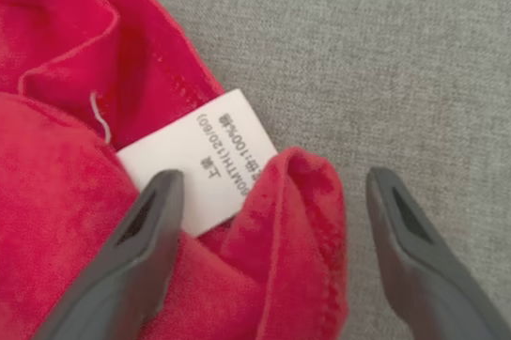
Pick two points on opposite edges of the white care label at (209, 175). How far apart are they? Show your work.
Actual span: about 2.5 cm
Opposite edges: (179, 119), (232, 217)
Span in pixels = sqrt((232 - 179)^2 + (217 - 119)^2) = 111 px
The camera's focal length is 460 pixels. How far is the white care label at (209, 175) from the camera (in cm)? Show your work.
Depth = focal length * actual span / span in pixels = 460 * 2.5 / 111 = 10.4 cm
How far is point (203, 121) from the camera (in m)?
0.103
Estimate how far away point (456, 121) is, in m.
0.121
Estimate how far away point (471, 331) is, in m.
0.068
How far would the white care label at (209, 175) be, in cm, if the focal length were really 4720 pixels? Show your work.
Depth = focal length * actual span / span in pixels = 4720 * 2.5 / 111 = 106.3 cm
